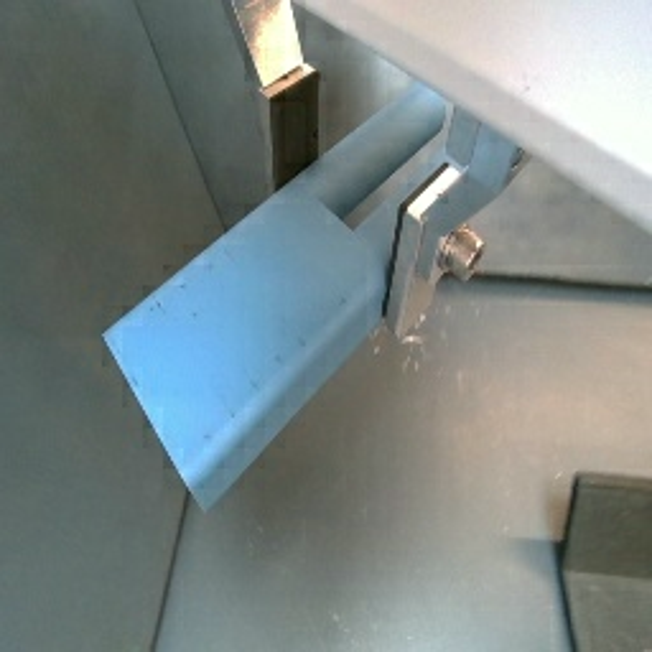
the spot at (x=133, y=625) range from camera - 188 mm
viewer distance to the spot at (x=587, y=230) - 279 mm
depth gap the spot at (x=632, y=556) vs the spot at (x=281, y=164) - 39 mm
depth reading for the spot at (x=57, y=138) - 212 mm
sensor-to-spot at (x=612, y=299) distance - 288 mm
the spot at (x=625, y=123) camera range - 53 mm
